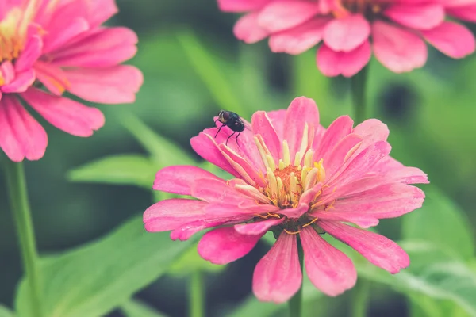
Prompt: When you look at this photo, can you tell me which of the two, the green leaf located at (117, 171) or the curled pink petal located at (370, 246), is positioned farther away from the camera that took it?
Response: The green leaf

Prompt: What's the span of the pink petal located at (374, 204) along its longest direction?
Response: Approx. 1.0 inches

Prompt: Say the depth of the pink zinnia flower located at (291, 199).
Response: Approx. 9.9 inches

